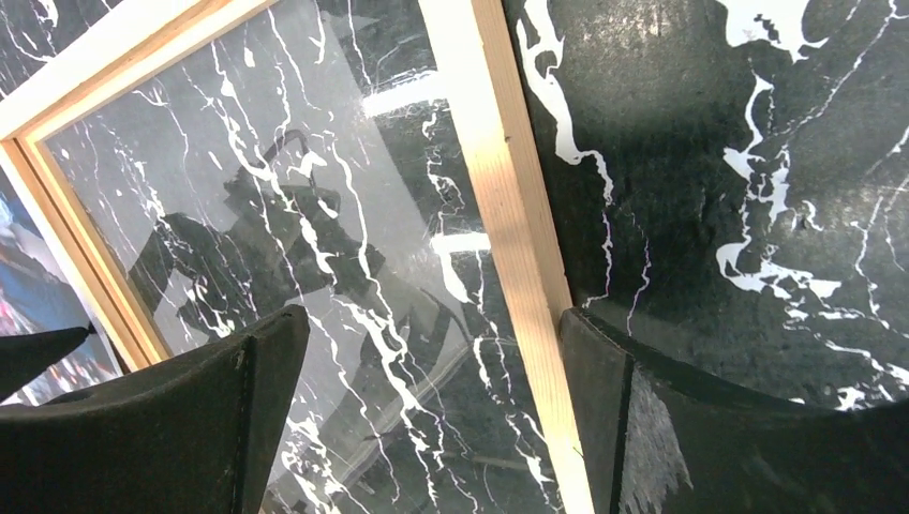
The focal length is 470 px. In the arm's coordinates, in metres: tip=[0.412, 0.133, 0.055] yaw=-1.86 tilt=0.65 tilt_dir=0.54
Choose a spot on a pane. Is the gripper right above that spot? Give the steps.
Pane: at (266, 174)
Spot straight below the gripper: (482, 269)
Gap right in the picture ≈ -0.107 m
Gap up in the picture ≈ 0.024 m
Picture right, in the arm's axes = (cos(yaw), sin(yaw)) = (cos(-1.86), sin(-1.86)) = (-0.285, -0.958)
Picture up, in the arm's axes = (-sin(yaw), cos(yaw)) = (0.958, -0.285)
Move = gap right × picture right + gap up × picture up = -0.107 × (-0.285, -0.958) + 0.024 × (0.958, -0.285) = (0.053, 0.096) m
New position = tip + move = (0.412, 0.133) + (0.053, 0.096) = (0.465, 0.229) m
Length of the move = √(0.053² + 0.096²) = 0.110 m
Lined up (within 0.02 m)? 0.110 ≥ 0.02, so no
